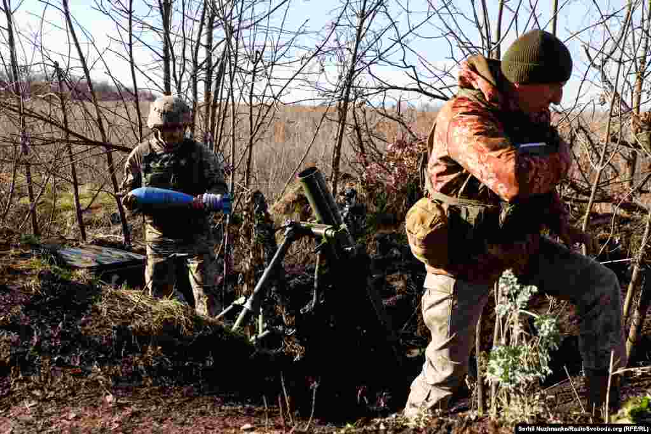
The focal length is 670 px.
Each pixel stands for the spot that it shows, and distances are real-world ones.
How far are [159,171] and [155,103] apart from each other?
0.46m

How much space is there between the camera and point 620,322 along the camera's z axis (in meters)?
2.64

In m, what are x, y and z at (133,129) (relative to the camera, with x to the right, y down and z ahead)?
(-1.68, -0.77, 5.84)

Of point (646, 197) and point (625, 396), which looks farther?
point (646, 197)

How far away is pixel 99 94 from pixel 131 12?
3.27ft

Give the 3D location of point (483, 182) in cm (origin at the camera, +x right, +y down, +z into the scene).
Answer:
(55, -12, 231)

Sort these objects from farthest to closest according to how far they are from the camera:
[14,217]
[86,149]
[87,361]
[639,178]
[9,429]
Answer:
[14,217] > [86,149] > [639,178] > [87,361] > [9,429]

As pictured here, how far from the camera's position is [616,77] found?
342 cm

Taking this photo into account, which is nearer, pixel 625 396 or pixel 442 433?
pixel 442 433

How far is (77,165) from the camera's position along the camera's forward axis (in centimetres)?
704

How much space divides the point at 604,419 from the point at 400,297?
135 inches

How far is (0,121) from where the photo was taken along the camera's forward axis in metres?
6.66

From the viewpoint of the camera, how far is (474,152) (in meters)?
2.30

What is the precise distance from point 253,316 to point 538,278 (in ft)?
7.30

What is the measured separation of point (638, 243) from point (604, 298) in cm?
295

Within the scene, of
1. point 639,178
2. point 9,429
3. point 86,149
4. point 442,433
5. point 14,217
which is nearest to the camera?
point 442,433

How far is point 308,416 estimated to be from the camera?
411cm

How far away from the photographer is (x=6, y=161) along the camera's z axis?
5.95m

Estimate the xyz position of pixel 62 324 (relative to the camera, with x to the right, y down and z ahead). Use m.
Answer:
(-1.53, 0.62, 3.87)

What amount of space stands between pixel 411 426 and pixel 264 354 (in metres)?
2.09

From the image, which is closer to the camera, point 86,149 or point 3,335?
point 3,335

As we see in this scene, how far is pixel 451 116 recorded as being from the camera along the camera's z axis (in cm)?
244

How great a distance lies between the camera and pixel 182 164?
466 centimetres
